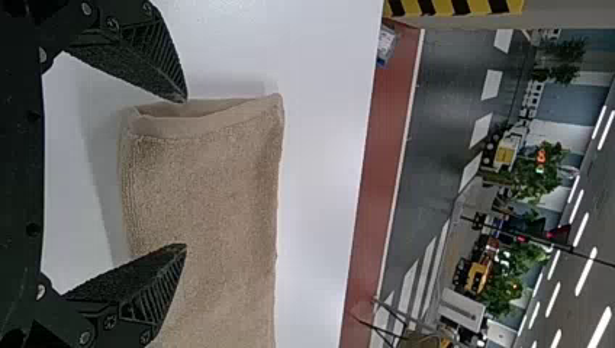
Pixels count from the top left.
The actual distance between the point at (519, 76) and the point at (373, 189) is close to 10.33 m.
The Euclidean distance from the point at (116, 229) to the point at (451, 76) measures 4.40 m.
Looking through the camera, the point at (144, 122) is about 0.22 m away.
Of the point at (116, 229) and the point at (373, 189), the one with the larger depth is the point at (373, 189).
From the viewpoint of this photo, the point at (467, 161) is 6.56 m away.
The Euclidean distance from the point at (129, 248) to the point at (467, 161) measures 7.22 m.
